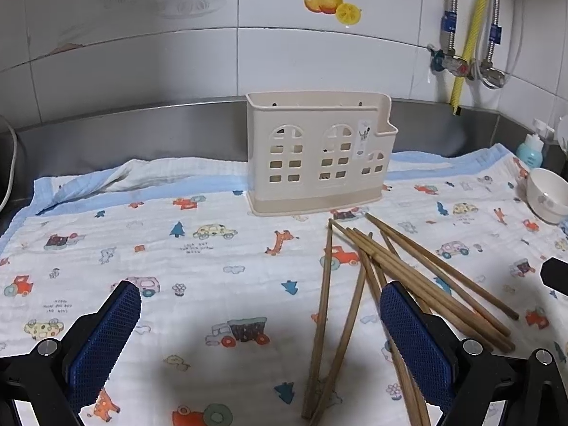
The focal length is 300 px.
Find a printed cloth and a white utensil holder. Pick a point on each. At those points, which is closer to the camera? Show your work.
Printed cloth: at (194, 418), depth ~ 17.1 cm
White utensil holder: at (318, 148), depth ~ 33.2 cm
Compare the depths: 17.1 < 33.2
Answer: printed cloth
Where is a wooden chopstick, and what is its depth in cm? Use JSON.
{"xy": [310, 394], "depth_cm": 19.0}
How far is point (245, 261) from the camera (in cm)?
30.8
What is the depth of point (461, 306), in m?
0.241
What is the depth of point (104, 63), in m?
0.359
